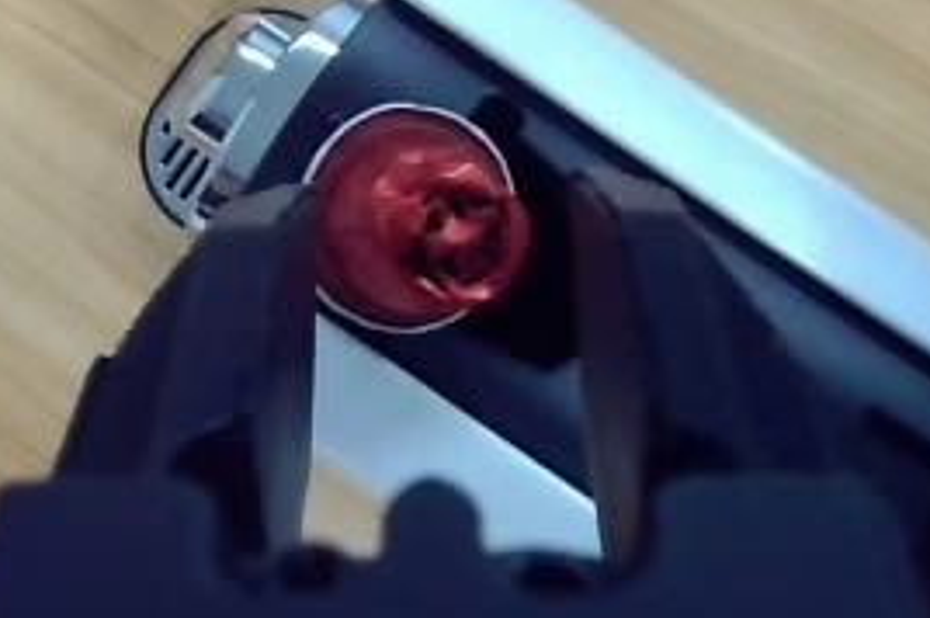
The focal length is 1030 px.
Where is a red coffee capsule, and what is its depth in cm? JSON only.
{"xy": [425, 223], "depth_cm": 13.6}
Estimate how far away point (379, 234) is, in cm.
13.6
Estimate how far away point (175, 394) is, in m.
0.08
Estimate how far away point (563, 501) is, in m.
0.17
